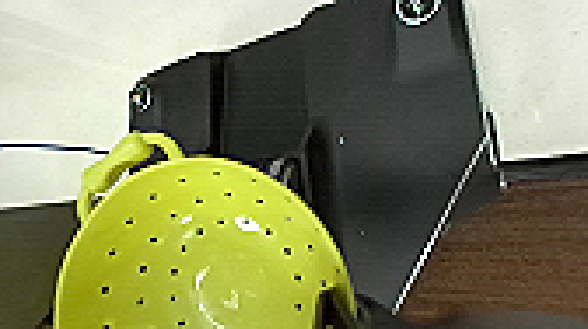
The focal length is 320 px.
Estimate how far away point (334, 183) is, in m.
0.433
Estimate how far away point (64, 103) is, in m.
1.150
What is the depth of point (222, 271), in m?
0.139
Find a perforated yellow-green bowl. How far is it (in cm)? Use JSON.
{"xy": [204, 253], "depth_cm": 14.0}
